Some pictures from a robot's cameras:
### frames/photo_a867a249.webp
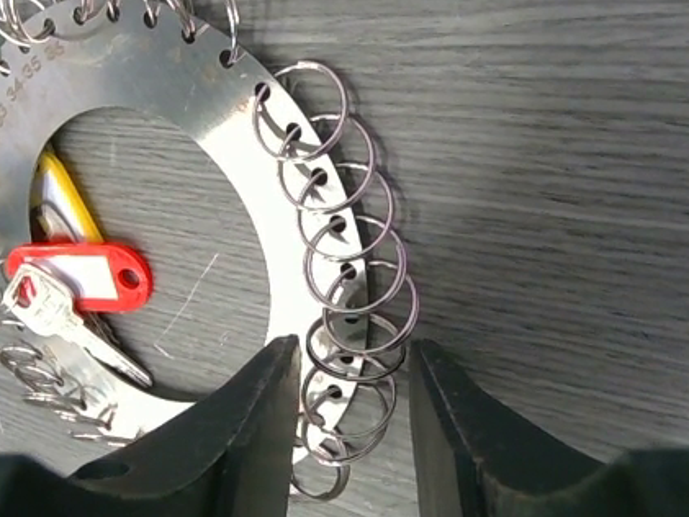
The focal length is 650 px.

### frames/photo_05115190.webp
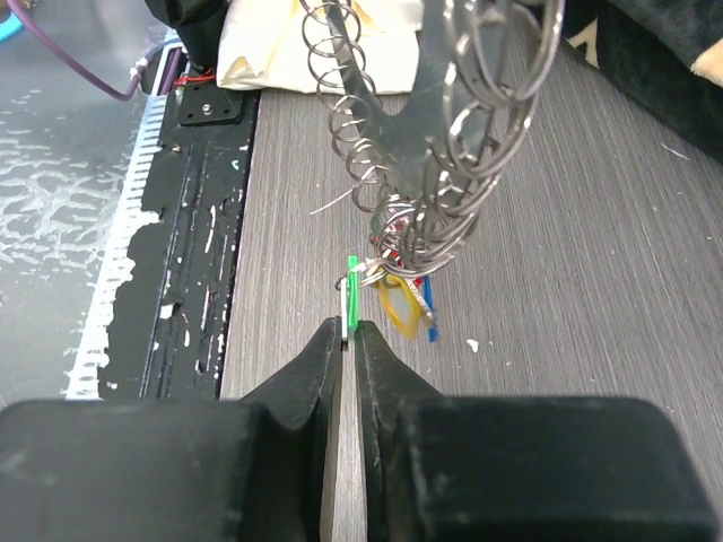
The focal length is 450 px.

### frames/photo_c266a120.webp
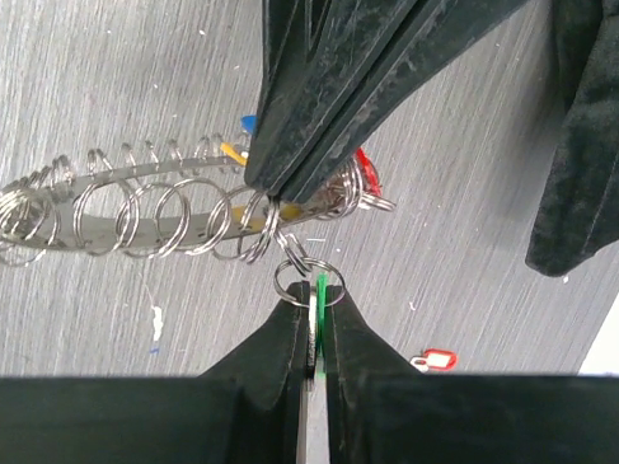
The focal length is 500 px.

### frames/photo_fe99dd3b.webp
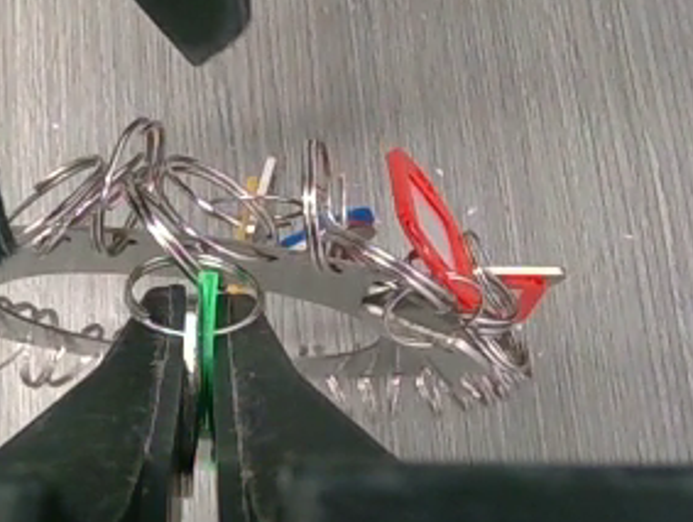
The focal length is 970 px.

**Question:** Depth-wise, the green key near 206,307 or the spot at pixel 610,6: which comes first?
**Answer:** the green key near 206,307

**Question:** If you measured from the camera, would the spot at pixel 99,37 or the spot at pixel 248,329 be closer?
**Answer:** the spot at pixel 248,329

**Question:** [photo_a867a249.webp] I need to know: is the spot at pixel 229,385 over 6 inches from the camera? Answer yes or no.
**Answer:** no

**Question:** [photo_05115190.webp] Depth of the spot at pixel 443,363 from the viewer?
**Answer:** 12.7 inches

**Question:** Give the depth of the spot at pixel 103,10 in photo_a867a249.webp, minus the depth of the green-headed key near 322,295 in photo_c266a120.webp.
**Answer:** 1.5 inches

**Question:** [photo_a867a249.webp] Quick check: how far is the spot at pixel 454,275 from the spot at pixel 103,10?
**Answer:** 4.2 inches

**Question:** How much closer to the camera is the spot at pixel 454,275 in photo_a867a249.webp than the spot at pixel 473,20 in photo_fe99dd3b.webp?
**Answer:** 9.2 inches

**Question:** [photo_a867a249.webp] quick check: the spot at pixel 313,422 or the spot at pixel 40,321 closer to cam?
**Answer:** the spot at pixel 313,422

